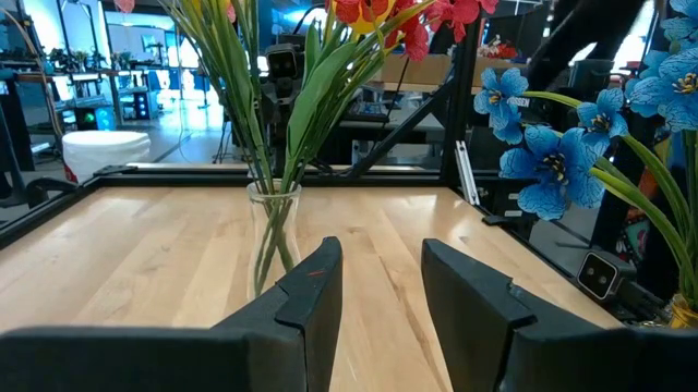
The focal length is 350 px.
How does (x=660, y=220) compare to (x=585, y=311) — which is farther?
(x=585, y=311)

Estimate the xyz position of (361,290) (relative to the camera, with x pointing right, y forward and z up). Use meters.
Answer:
(0.011, 0.417, -0.107)

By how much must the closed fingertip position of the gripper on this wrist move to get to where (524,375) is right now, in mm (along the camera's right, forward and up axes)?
(18, -53, -9)

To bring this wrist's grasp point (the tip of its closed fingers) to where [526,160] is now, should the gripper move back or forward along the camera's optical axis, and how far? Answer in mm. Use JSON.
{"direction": "forward", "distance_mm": 89}

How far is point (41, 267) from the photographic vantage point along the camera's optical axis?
1.375 ft

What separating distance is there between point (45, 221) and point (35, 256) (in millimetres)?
120

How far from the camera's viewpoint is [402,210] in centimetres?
66.5

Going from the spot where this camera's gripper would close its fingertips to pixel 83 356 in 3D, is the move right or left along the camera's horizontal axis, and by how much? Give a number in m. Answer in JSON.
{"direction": "left", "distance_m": 0.037}

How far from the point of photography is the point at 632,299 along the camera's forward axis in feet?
1.28

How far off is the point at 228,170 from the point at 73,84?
437.3 centimetres

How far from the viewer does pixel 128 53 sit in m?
4.26

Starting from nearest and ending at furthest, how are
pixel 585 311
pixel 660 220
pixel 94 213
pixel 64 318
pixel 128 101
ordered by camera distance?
pixel 660 220 → pixel 64 318 → pixel 585 311 → pixel 94 213 → pixel 128 101

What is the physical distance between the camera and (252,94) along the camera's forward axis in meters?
0.26

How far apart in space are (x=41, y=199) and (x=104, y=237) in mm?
228

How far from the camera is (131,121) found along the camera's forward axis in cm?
444.4

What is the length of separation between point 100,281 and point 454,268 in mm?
452

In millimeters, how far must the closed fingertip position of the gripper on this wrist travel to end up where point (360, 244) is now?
417

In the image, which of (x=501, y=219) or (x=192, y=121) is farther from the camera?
(x=192, y=121)

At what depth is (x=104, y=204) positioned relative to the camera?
608 millimetres

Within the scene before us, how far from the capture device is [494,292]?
7.1 centimetres

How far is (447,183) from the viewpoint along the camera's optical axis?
82.0 centimetres

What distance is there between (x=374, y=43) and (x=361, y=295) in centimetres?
27.2

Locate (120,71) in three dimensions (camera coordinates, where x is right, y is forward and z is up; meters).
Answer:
(-2.808, 4.242, 1.560)

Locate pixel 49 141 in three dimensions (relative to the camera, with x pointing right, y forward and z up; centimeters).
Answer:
(-315.9, 364.9, 61.4)

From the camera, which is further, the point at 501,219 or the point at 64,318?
the point at 501,219

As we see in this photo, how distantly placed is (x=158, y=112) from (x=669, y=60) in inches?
206.05

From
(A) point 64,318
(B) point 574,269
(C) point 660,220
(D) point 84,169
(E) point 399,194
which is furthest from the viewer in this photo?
(D) point 84,169
